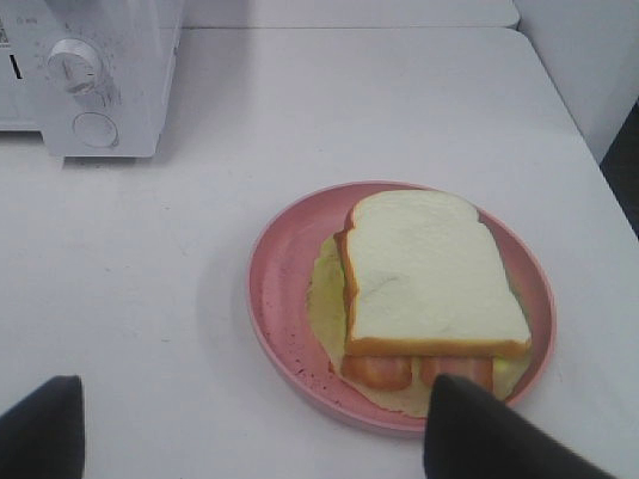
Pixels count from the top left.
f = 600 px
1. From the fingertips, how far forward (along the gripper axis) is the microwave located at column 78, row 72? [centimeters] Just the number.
35.9
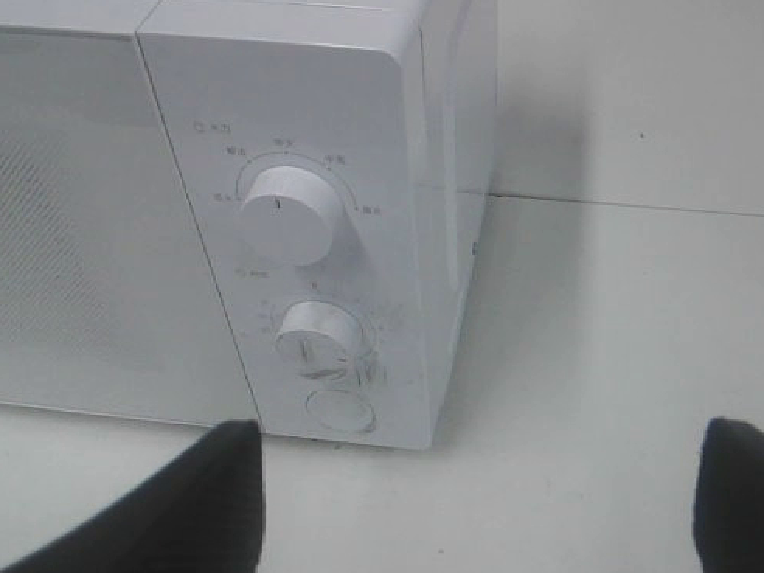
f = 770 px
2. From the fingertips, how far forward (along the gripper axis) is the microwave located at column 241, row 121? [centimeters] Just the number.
19.3
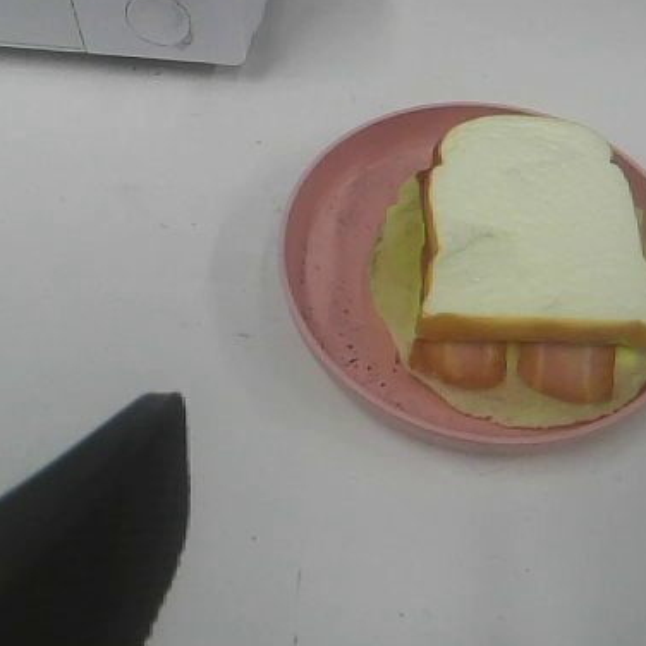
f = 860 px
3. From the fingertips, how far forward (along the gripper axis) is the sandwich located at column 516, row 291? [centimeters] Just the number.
24.3
